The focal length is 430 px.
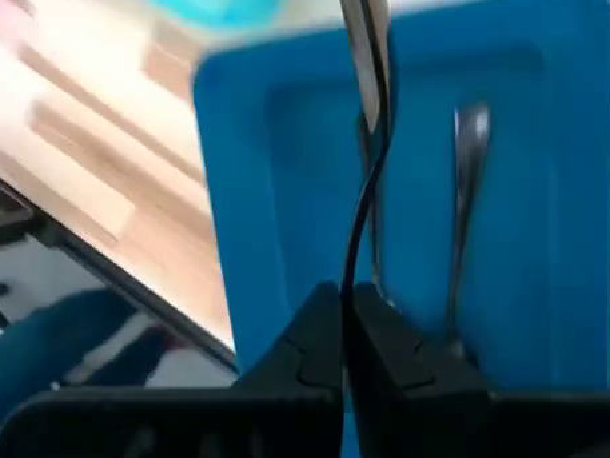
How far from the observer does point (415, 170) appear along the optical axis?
260 millimetres

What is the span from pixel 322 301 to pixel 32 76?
0.344 metres

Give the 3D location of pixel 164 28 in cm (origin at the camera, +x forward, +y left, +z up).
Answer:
(28.7, 9.4, 13.4)

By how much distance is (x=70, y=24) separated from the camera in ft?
1.012

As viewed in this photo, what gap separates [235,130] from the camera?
261mm

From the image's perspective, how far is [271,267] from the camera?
29.2 cm

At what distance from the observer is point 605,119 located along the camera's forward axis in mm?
178

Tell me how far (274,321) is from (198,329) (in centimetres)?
7.7

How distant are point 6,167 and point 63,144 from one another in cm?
6.6

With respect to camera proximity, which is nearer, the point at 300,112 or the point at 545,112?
the point at 545,112

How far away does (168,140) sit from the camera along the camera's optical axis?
30.7cm

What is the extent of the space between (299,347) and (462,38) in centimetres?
20.6

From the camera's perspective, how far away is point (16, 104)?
33.8cm

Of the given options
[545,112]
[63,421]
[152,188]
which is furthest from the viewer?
[152,188]

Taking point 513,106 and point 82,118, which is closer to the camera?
point 513,106

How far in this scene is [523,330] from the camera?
0.258m

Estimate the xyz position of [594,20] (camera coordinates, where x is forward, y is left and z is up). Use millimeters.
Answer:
(169, -113, 82)
